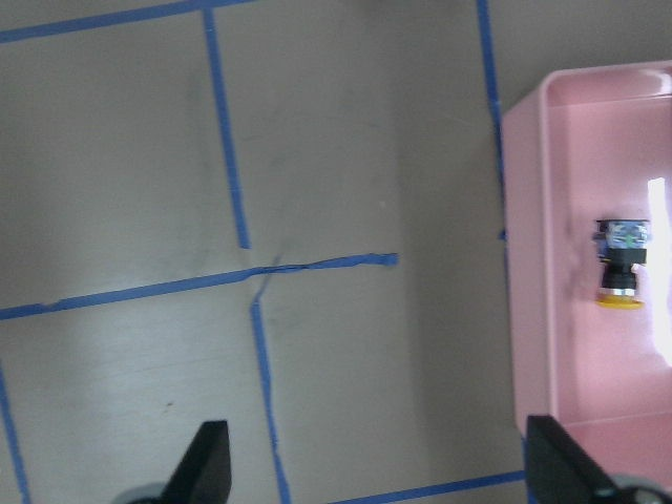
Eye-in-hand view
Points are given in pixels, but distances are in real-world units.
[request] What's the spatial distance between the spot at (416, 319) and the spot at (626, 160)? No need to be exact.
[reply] 24 cm
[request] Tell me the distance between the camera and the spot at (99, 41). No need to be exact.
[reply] 42 cm
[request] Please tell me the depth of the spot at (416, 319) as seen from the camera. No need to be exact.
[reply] 45 cm
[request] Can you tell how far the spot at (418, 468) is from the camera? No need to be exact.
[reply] 47 cm
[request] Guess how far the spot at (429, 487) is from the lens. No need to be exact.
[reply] 47 cm
